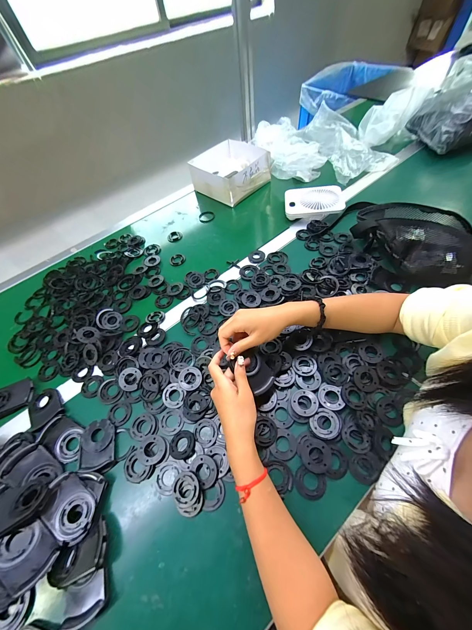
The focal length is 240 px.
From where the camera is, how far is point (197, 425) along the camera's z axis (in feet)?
1.355

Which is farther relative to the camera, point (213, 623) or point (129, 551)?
point (129, 551)

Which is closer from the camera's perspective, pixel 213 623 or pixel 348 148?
pixel 213 623

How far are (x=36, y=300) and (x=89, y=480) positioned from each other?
1.603 ft

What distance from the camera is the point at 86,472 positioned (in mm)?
381

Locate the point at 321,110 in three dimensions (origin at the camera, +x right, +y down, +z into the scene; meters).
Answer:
(0.312, -0.749, 0.869)

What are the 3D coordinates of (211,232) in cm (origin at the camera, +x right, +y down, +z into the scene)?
(-7.6, -25.0, 72.1)

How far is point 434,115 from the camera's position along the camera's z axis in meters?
0.779

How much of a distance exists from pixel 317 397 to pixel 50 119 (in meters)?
1.761

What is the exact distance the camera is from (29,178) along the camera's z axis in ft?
4.379

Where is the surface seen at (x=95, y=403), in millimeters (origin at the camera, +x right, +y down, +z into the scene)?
(-266, 168, 450)

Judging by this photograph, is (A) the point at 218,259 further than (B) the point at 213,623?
Yes

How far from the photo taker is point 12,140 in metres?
1.192

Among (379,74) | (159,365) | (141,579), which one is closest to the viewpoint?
(141,579)

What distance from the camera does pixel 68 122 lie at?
49.21 inches

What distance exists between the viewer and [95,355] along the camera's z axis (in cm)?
49.0

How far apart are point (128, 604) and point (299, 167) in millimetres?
1043

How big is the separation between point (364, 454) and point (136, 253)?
0.709 metres

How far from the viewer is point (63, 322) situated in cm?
57.1

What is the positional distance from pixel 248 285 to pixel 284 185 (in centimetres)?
51.6

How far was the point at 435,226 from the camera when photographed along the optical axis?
50.1cm

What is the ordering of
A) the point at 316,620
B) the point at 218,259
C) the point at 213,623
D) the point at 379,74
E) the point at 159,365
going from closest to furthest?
1. the point at 316,620
2. the point at 213,623
3. the point at 159,365
4. the point at 218,259
5. the point at 379,74

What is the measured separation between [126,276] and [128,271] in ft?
0.060
